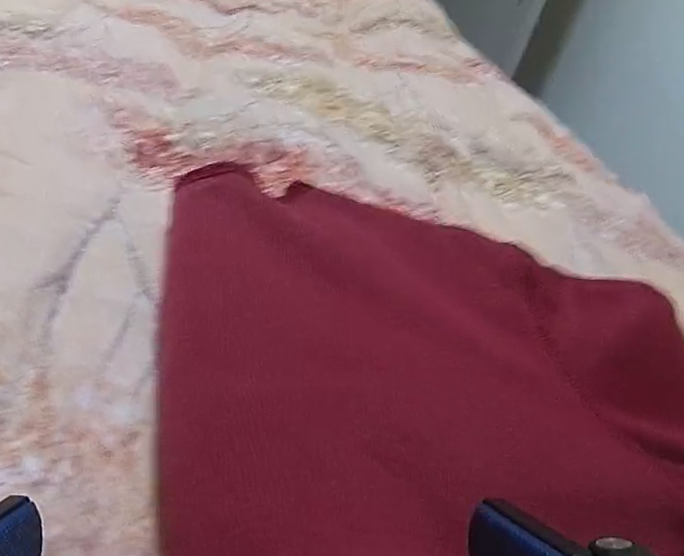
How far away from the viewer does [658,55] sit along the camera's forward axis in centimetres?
201.7

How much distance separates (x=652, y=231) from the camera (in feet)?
2.141

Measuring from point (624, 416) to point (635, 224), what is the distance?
44.0cm

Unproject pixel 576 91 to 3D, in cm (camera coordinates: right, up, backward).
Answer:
(90.4, 71.8, -240.7)

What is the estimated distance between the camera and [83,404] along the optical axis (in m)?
0.209

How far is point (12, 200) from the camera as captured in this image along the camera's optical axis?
0.965ft

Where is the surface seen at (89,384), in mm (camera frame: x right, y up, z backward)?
(-87, -36, -219)

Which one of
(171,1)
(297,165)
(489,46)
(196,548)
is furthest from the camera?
(489,46)

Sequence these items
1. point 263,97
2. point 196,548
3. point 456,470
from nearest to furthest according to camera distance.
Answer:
point 196,548 < point 456,470 < point 263,97

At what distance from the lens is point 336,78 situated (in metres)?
0.703

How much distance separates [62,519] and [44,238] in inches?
5.95

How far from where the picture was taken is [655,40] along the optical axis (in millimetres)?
2035

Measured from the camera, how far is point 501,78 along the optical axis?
106.0 cm

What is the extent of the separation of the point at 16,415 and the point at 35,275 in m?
0.080

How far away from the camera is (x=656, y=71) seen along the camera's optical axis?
202.3cm

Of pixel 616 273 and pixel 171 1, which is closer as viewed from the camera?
pixel 616 273

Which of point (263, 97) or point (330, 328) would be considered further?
point (263, 97)

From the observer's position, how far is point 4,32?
518mm

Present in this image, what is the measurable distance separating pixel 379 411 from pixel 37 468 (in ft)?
0.356

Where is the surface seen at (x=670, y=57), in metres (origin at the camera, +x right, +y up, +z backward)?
(1.100, 0.742, -1.961)

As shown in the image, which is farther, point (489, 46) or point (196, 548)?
point (489, 46)

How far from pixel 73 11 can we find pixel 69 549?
64.8cm

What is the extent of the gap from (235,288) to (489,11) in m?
2.451
